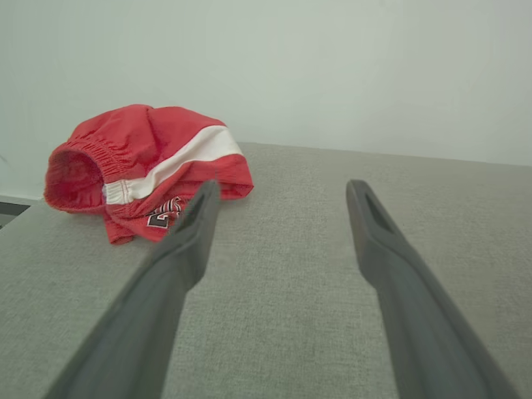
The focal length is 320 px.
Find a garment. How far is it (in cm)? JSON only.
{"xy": [134, 162], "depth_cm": 26.7}
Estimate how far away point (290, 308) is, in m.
0.232
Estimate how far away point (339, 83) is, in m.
0.611
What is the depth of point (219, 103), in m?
0.655
